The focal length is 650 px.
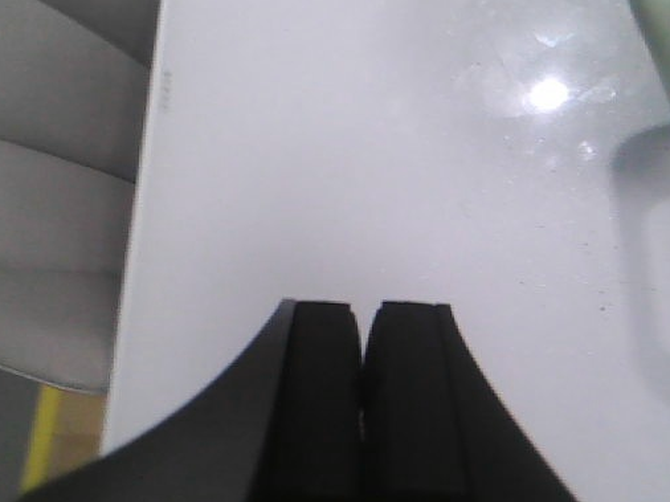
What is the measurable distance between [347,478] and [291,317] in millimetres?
37

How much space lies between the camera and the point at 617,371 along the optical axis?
0.359 m

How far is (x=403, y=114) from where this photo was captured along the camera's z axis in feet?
1.508

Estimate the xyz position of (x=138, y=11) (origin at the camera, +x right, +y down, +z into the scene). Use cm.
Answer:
(-20.3, -24.8, 67.0)

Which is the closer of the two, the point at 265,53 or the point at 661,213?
the point at 661,213

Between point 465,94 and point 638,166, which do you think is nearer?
point 638,166

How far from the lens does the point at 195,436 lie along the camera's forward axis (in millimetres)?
77

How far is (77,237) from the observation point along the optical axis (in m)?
0.638

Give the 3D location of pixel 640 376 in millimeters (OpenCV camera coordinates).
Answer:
(166, 68, 354)

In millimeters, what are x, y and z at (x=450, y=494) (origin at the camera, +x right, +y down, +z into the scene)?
(13, 26, 72)

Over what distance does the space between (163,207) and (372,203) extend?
184mm

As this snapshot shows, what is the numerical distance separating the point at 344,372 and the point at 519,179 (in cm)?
34.1

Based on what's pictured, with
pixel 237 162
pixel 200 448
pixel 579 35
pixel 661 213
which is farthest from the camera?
pixel 237 162

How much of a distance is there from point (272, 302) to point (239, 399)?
0.382m

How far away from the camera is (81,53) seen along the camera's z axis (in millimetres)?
661

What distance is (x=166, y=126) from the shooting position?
1.830 feet

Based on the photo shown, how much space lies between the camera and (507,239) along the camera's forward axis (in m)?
0.403

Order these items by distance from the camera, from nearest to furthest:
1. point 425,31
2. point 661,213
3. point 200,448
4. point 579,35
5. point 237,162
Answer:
point 200,448 → point 661,213 → point 579,35 → point 425,31 → point 237,162

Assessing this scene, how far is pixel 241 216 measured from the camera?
0.498 meters

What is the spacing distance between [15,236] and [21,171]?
64mm

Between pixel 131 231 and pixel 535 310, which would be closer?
pixel 535 310

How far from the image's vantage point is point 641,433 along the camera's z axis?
1.138 feet

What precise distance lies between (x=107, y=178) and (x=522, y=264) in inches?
18.43
